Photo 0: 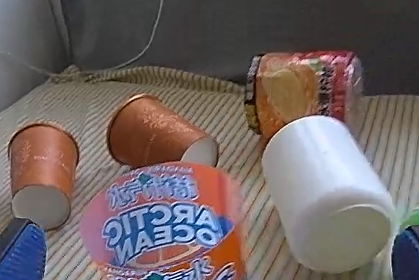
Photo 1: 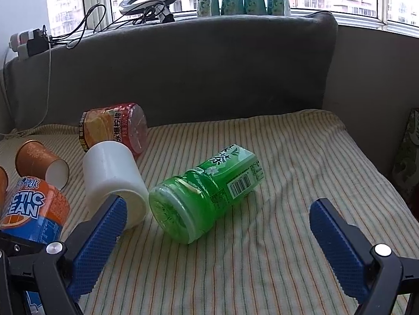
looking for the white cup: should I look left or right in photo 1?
left

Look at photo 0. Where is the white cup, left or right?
right

